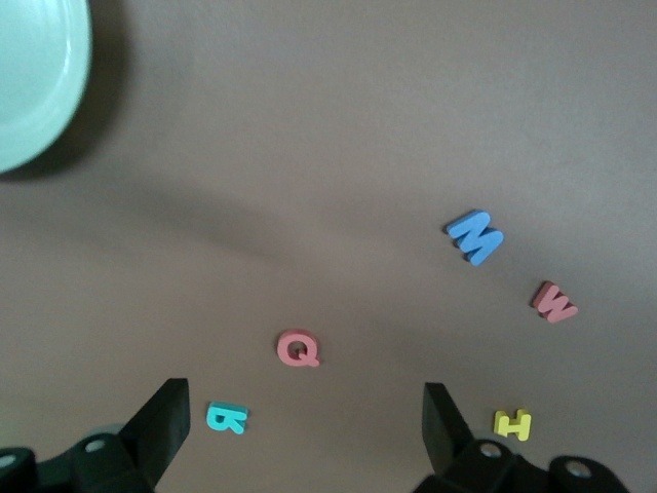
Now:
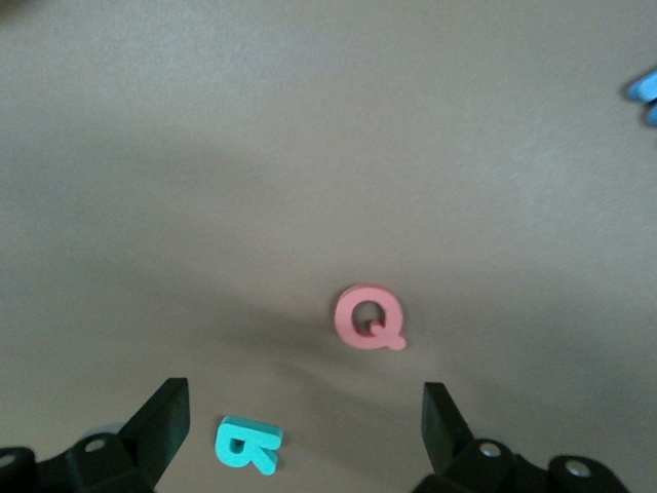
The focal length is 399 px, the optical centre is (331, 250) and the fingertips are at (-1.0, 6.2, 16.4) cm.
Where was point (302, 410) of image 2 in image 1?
[259, 397]
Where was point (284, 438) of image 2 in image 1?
[249, 413]
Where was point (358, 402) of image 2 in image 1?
[293, 393]
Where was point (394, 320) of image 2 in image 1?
[312, 352]
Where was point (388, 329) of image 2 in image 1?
[309, 356]
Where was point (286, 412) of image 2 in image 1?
[250, 398]
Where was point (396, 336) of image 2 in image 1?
[314, 360]
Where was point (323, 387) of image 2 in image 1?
[272, 385]
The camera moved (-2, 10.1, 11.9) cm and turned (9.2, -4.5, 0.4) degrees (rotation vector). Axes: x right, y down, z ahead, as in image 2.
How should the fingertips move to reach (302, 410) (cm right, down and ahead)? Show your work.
Match in image 1: (259, 397)
Lens distortion: small
Without the rotation = (259, 397) rotated by (-9.2, 4.5, -0.4) degrees = (288, 473)
Parallax in y = 473 - 410 = 63 px
Pixels from centre = 473 - 250 = 223 px
Depth = (focal length * move down - pixels from centre * move ahead) / parallax = (399 * 10.1 - 223 * 11.9) / 63 = (4029.9 - 2653.7) / 63 = 1376.2 / 63 = 21.8 cm
Right of the camera = (x - centre x) * depth / focal length = (302 - 331) * 21.8 / 399 = -1.6 cm
Down from the camera = (y - centre y) * depth / focal length = (410 - 250) * 21.8 / 399 = 8.7 cm
From the fingertips = (right, down, depth) - fingertips = (-1.6, 8.7, 21.8) - (-1.0, 6.2, 16.4) = (-0.6, 2.5, 5.4) cm
Between the fingers? no
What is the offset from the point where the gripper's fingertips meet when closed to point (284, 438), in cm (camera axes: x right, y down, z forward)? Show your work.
Match in image 1: (249, 413)
Lens distortion: small
Without the rotation = (249, 413) rotated by (-9.2, 4.5, -0.4) degrees = (277, 491)
Parallax in y = 491 - 438 = 53 px
Pixels from centre = 491 - 250 = 241 px
Depth = (focal length * move down - pixels from centre * move ahead) / parallax = (399 * 10.1 - 241 * 11.9) / 53 = (4029.9 - 2867.9) / 53 = 1162 / 53 = 21.9 cm
Right of the camera = (x - centre x) * depth / focal length = (284 - 331) * 21.9 / 399 = -2.6 cm
Down from the camera = (y - centre y) * depth / focal length = (438 - 250) * 21.9 / 399 = 10.3 cm
From the fingertips = (right, down, depth) - fingertips = (-2.6, 10.3, 21.9) - (-1.0, 6.2, 16.4) = (-1.6, 4.1, 5.5) cm
Between the fingers? no
